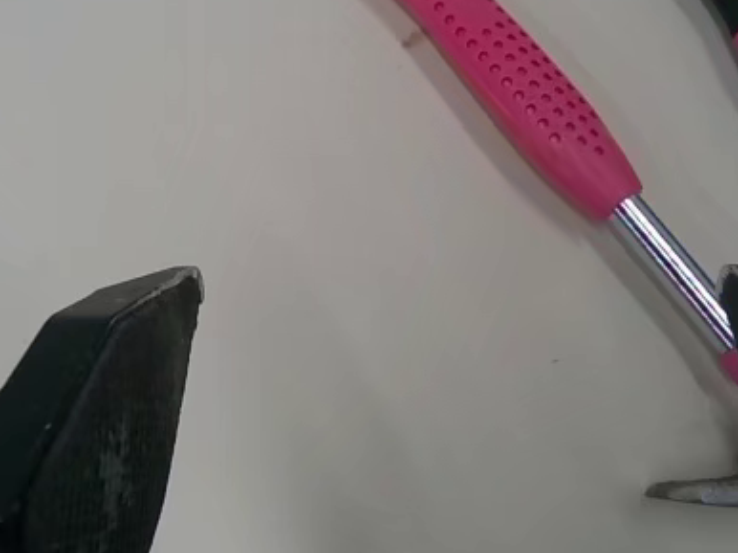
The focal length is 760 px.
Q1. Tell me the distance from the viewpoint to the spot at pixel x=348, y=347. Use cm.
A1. 18.3 centimeters, roughly.

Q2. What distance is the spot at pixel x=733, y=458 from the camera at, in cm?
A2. The depth is 17.1 centimeters.

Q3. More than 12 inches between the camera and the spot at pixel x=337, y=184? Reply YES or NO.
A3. NO

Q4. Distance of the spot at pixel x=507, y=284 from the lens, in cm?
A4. Looks like 18.6 centimeters.

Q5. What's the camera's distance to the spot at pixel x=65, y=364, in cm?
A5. Around 6.9 centimeters.

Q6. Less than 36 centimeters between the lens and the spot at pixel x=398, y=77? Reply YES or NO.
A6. YES

